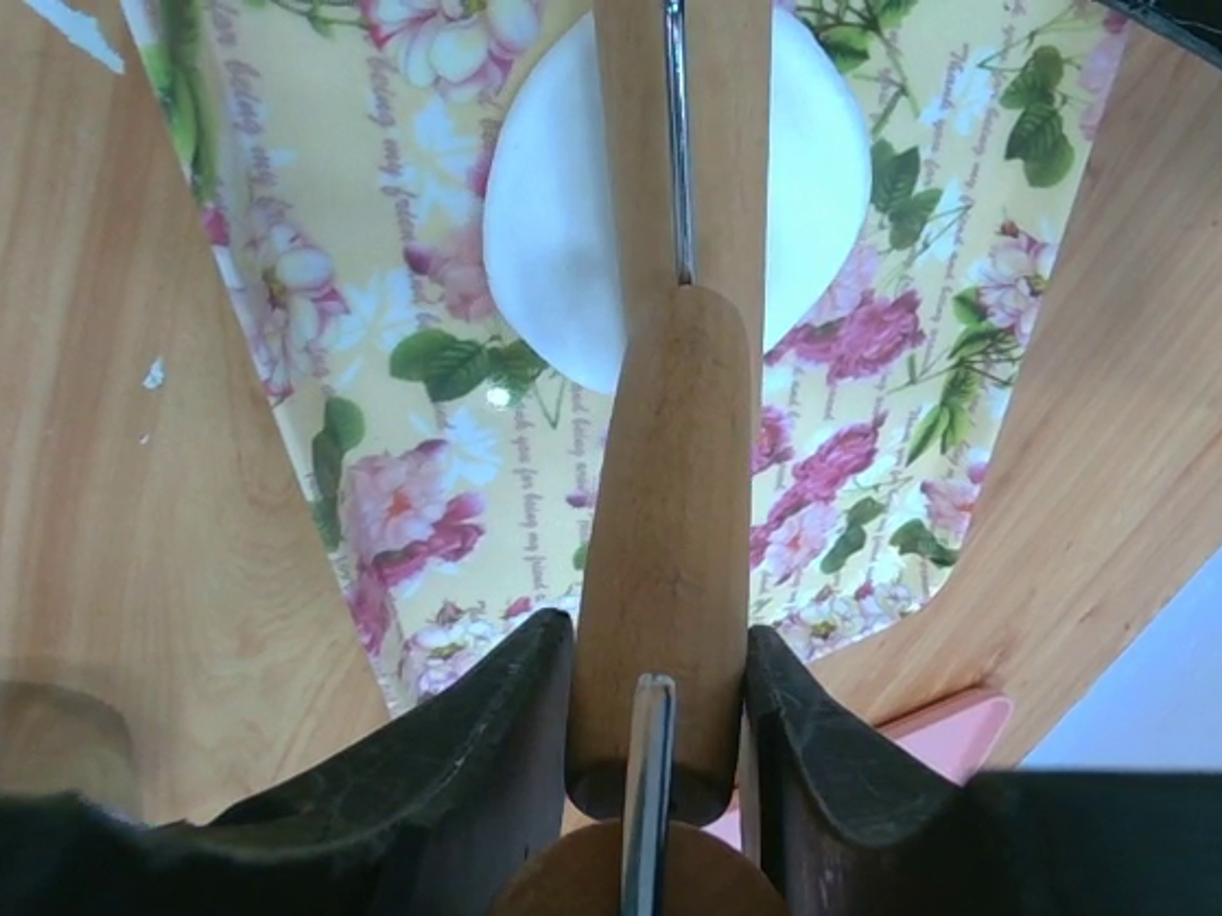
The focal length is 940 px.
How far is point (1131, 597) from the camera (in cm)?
54.0
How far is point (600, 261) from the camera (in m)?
0.21
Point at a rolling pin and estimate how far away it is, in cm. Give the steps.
Position in the image: (687, 55)
Edge pixels: (615, 407), (757, 413)
Size in pixels = sqrt((757 - 615)^2 + (413 - 407)^2) = 142 px
Physical size: about 2.5 cm
Depth = focal length * physical size / size in pixels = 940 * 2.5 / 142 = 16.5 cm
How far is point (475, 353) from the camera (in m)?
0.22
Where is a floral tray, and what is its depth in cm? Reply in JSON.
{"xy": [333, 99], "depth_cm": 16.8}
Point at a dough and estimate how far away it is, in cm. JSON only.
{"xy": [551, 261], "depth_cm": 20.3}
